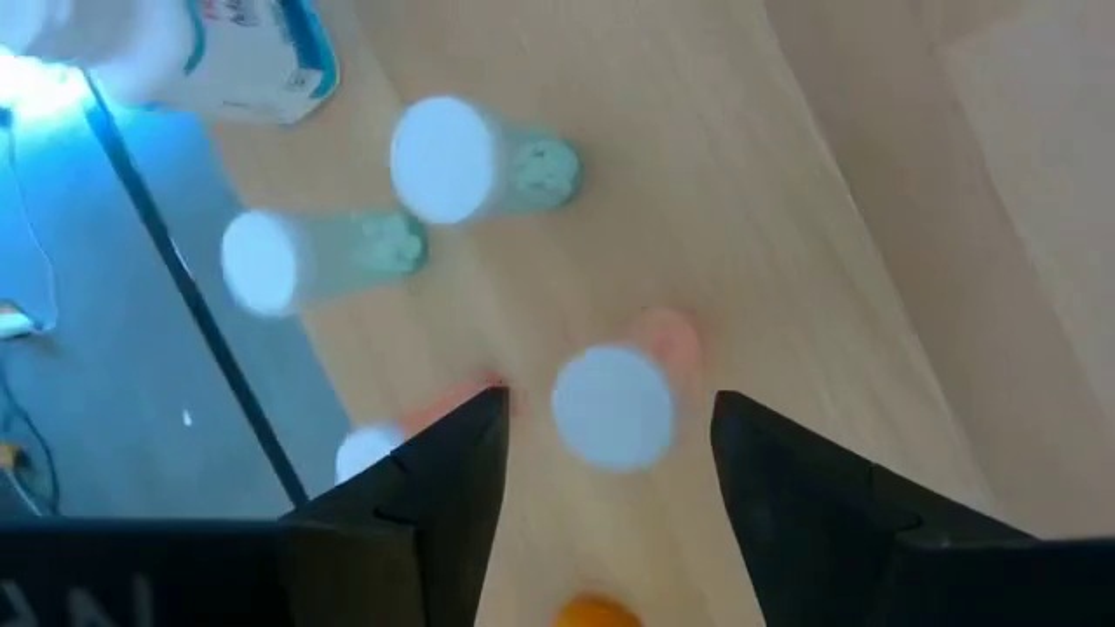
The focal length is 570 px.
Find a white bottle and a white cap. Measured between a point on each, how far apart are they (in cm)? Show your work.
White bottle: pixel (230, 60), depth ≈ 15.9 cm
White cap: pixel (614, 406), depth ≈ 11.7 cm
Difference in the image plane ≈ 13.9 cm
Depth difference = 15.9 - 11.7 = 4.2 cm
Straight-line distance = √(difference in the image plane² + depth difference²) = √(13.9² + 4.2²) = 14.5 cm
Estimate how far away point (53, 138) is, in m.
1.61
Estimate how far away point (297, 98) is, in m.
0.19
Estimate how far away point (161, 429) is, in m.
1.71
